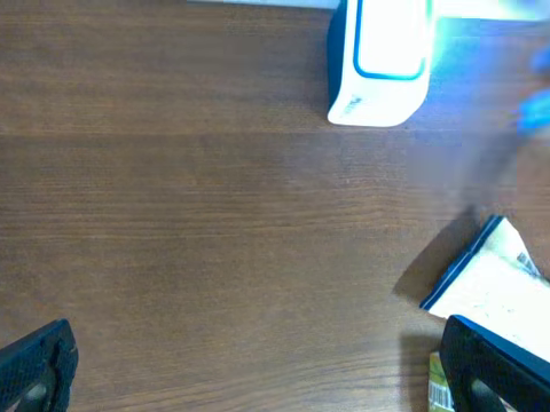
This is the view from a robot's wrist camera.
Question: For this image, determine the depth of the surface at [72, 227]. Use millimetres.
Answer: 340 millimetres

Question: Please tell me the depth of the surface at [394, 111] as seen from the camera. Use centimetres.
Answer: 38.9 centimetres

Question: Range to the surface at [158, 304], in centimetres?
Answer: 34.5 centimetres

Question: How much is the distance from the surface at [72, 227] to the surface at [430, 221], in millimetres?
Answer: 369 millimetres

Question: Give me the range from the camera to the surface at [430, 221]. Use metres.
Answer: 0.417 metres

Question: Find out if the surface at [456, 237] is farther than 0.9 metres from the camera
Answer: no

